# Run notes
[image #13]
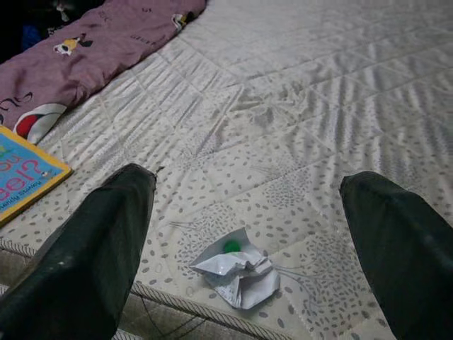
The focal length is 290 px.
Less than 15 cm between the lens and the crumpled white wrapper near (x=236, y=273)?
No
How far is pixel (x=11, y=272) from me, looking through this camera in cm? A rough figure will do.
Roughly 37 cm
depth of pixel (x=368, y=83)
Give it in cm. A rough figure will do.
Roughly 58 cm
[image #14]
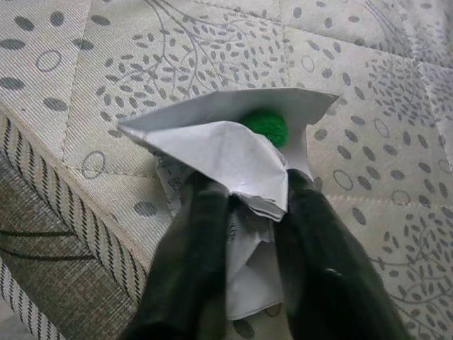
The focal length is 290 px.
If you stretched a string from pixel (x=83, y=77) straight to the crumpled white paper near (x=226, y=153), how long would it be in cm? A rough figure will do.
Roughly 7 cm
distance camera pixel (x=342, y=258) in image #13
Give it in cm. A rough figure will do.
Roughly 32 cm
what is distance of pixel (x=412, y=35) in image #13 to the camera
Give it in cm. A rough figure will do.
Roughly 73 cm
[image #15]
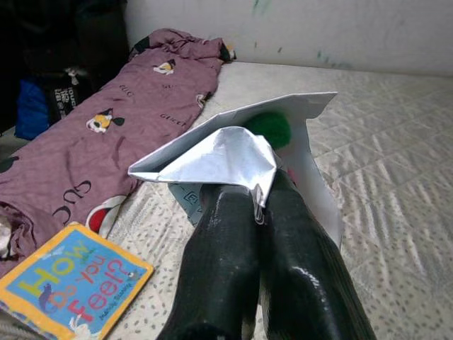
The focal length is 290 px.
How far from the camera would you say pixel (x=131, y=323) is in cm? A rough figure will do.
Roughly 44 cm
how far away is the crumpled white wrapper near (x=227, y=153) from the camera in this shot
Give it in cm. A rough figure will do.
Roughly 9 cm
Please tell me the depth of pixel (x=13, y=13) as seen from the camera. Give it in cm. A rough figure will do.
Roughly 106 cm
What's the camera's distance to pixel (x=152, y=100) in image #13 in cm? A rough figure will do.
Roughly 61 cm
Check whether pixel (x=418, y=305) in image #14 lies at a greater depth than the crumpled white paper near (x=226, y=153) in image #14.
Yes
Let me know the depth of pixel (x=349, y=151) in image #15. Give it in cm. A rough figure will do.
Roughly 80 cm
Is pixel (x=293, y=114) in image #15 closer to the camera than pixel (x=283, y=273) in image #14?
No
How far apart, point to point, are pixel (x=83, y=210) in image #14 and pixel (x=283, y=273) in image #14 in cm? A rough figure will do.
Roughly 7 cm
